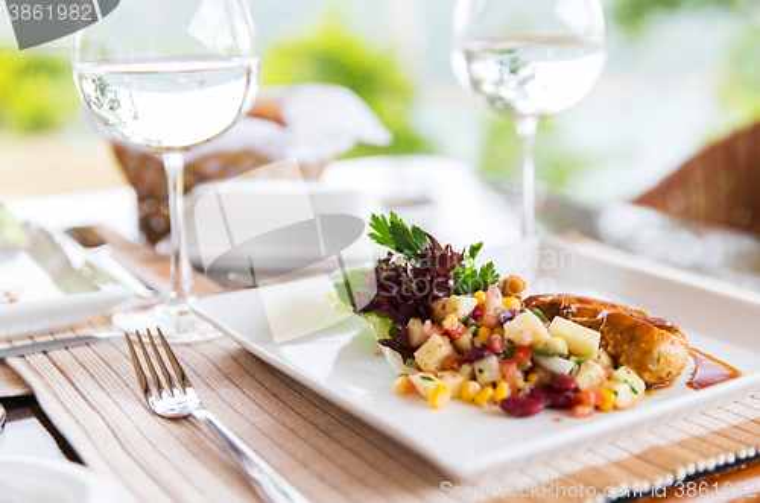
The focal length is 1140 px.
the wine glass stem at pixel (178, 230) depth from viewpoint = 72.6 cm
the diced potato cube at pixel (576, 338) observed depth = 57.6 cm
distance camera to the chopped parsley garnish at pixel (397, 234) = 66.3 cm
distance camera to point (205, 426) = 56.8 cm
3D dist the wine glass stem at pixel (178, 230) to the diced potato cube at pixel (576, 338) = 27.8 cm
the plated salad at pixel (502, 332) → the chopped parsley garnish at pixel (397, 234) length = 10.4 cm
